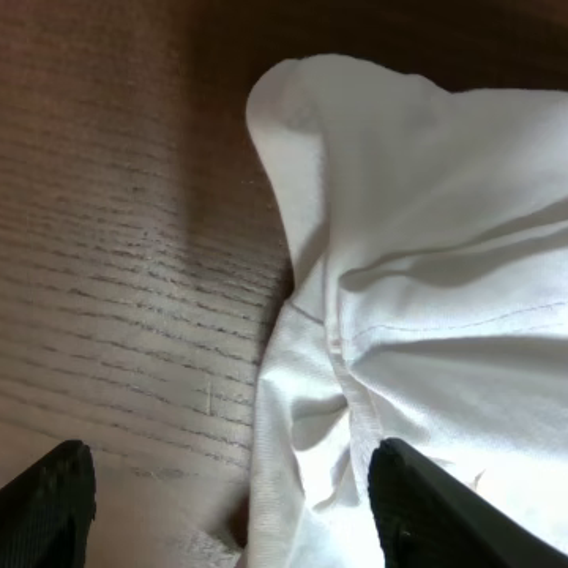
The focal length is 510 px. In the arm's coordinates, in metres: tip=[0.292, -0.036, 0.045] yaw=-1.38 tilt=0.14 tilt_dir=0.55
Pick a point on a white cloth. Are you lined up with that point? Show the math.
White cloth: at (504, 332)
Going straight down, the gripper lands at: (240, 339)
Gap right in the image ≈ 0.069 m
Gap up in the image ≈ 0.009 m
Image right, in the arm's axes = (cos(yaw), sin(yaw)) = (cos(-1.38), sin(-1.38)) = (0.190, -0.982)
Image up, in the arm's axes = (-sin(yaw), cos(yaw)) = (0.982, 0.190)
Move = gap right × image right + gap up × image up = 0.069 × (0.190, -0.982) + 0.009 × (0.982, 0.190) = (0.022, -0.066) m
Target = tip + move = (0.292, -0.036) + (0.022, -0.066) = (0.314, -0.102) m
Length of the move = √(0.022² + (-0.066)²) = 0.070 m
Lined up (within 0.02 m)? 0.070 ≥ 0.02, so no
